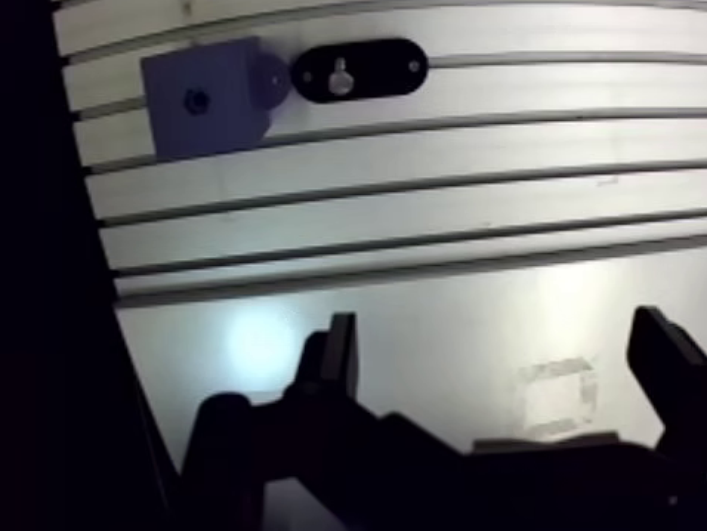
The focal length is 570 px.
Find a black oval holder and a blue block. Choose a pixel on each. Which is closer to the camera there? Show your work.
Black oval holder: pixel (358, 73), depth: about 41.8 cm
Blue block: pixel (201, 98), depth: about 37.1 cm
Depths: 37.1 < 41.8
Closer to the camera: blue block
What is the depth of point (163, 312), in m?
0.487
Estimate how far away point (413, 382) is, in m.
0.539
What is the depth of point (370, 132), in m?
0.454
